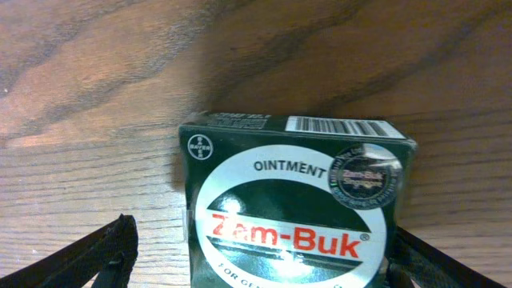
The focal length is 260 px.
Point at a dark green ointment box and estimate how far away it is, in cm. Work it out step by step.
Location: (296, 178)
Endpoints: (186, 199), (398, 202)
Size in pixels = √((398 - 186)² + (202 - 199)²) = 212 px
True size ≈ 6.0 cm
Depth = focal length × true size / size in pixels = 260 × 6.0 / 212 = 7.4 cm
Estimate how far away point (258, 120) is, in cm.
8.3
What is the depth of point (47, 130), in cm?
11.8
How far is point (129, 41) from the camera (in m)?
0.10
